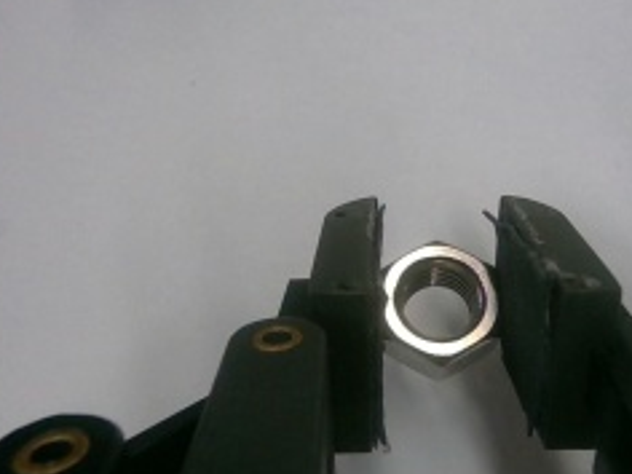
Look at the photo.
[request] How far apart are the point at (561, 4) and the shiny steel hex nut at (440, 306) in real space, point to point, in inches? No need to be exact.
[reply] Somewhere around 4 in.
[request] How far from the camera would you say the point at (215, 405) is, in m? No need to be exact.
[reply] Around 0.06 m.
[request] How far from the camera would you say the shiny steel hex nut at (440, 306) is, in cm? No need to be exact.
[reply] Approximately 11 cm.
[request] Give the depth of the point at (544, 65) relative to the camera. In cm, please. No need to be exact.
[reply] It's about 14 cm away.
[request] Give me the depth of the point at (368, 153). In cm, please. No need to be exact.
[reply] Roughly 15 cm.
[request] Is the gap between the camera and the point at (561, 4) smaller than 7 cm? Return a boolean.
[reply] false
